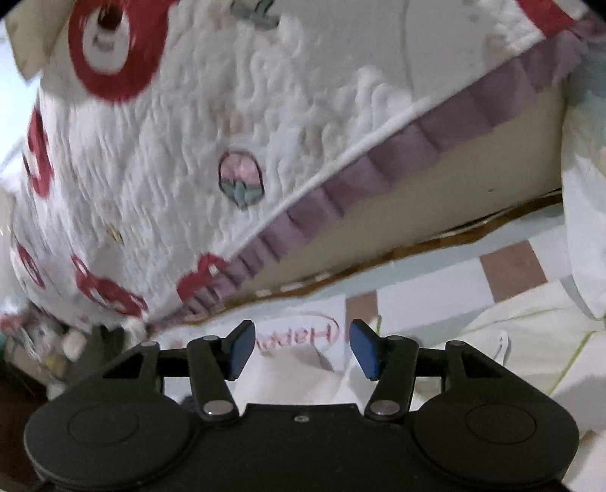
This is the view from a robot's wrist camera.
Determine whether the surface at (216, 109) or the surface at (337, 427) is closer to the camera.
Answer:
surface at (337, 427)
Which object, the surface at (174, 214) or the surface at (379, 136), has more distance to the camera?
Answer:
surface at (174, 214)
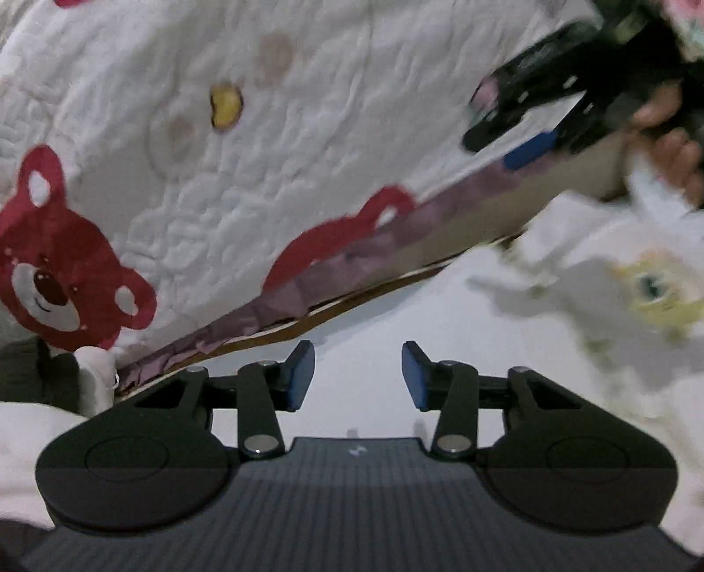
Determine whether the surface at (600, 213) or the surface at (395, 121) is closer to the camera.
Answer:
surface at (395, 121)
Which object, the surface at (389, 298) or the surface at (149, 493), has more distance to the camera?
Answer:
surface at (389, 298)
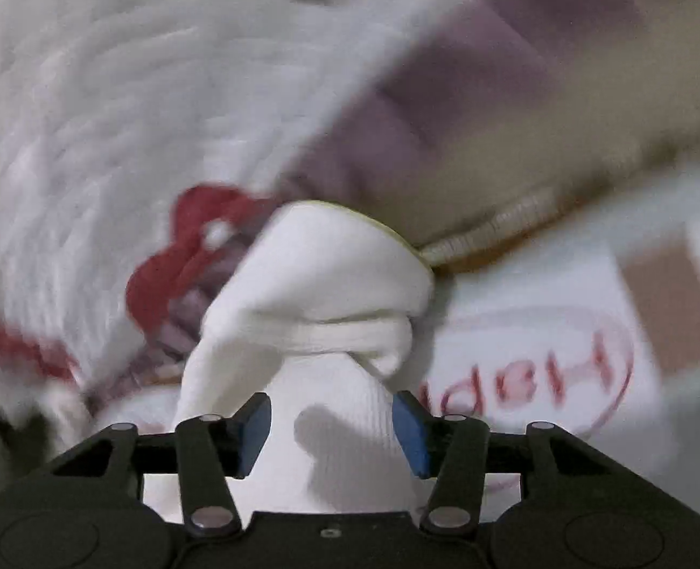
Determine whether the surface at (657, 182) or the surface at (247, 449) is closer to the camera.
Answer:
surface at (247, 449)
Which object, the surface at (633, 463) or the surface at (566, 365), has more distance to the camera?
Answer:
surface at (566, 365)
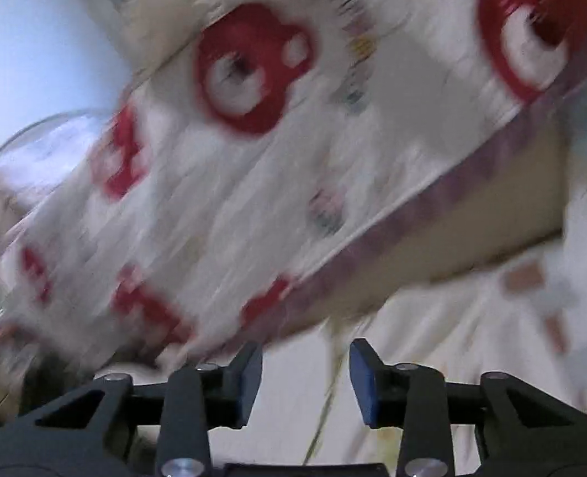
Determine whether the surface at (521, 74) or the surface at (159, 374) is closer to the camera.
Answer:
surface at (521, 74)
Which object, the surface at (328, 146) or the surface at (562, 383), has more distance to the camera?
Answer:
surface at (328, 146)
